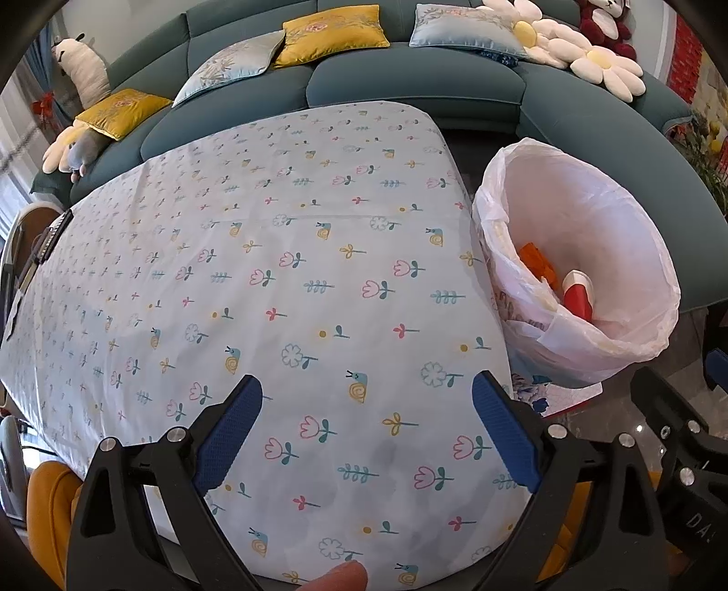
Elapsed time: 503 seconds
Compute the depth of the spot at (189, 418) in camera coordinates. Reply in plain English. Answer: I'd estimate 168 millimetres.
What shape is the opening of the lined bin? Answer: The opening of the bin is round.
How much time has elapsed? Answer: 503 seconds
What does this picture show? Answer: A wide-angle view from a gripper shows a table with a patterned cover, a lined bin beside it, and a long sofa with cushions and plush toys behind.
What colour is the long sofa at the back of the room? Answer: The sofa is a dark teal green.
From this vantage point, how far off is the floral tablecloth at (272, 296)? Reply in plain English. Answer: 214 millimetres from the camera.
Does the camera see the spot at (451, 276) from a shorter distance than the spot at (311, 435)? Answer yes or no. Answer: No
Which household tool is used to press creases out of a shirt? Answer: An iron
